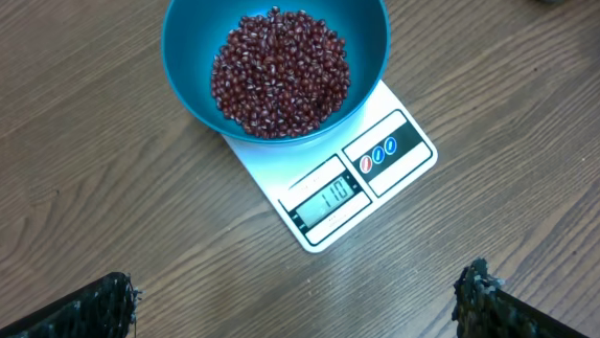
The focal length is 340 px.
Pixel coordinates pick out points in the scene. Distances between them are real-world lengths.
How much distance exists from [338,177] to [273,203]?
0.206 ft

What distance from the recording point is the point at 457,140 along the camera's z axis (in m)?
0.33

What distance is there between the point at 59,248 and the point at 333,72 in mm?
306

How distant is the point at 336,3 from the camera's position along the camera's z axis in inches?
11.65

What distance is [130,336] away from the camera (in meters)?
0.30

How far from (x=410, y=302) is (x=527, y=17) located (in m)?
0.32

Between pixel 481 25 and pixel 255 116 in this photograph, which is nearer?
pixel 255 116

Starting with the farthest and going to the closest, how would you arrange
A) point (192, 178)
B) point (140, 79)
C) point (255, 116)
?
1. point (140, 79)
2. point (192, 178)
3. point (255, 116)

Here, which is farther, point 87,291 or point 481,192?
point 481,192

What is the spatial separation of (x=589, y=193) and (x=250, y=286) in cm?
32.9

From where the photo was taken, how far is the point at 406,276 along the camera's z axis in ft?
1.00

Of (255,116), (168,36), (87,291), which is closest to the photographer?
(87,291)

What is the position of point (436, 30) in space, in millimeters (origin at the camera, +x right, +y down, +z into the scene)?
(144, -146, 358)

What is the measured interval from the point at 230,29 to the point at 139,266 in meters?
0.23

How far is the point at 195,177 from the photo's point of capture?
0.33 metres

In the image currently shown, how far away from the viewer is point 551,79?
0.34 meters

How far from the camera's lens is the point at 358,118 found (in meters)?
0.32

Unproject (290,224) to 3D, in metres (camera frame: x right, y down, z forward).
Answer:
(-0.009, 0.049, 0.301)

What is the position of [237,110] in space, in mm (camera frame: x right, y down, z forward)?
(-53, -50, 291)

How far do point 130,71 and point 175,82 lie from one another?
152 millimetres

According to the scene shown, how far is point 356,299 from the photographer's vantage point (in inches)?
11.94

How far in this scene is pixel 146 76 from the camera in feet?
1.17

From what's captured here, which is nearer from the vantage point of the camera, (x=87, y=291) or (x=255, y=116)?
(x=87, y=291)
